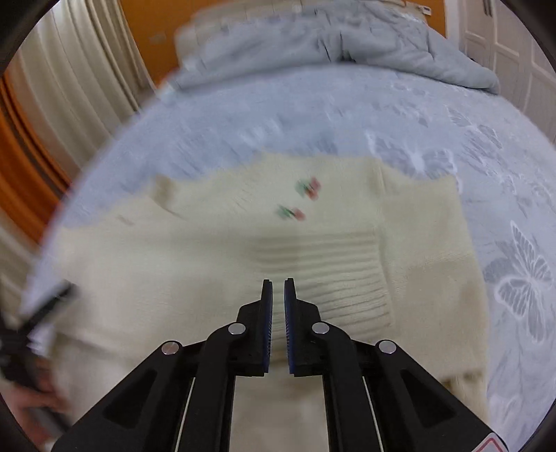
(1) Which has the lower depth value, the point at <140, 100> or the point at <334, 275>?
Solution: The point at <334, 275>
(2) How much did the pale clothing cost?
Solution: Can't tell from the photo.
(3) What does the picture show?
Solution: A pale, partly folded garment with small red and green details lies on a light patterned fabric surface, with dark gripper fingers in the foreground.
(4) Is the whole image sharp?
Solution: No, parts of it are blurry, especially on the left.
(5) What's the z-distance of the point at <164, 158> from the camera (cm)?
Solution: About 33.0 centimetres
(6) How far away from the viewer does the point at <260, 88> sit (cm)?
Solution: About 46.1 centimetres
